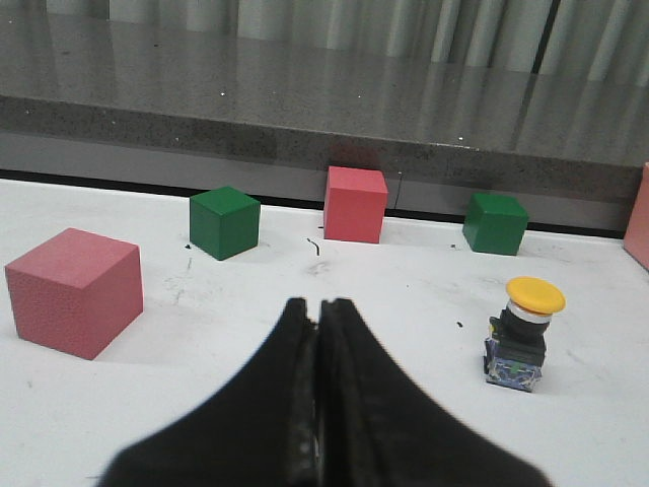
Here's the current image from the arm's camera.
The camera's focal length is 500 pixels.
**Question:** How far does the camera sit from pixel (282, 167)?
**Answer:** 0.565 meters

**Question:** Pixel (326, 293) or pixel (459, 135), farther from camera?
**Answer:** pixel (459, 135)

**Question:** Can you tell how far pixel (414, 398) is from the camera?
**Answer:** 0.077 meters

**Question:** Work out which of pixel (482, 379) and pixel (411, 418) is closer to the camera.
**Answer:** pixel (411, 418)

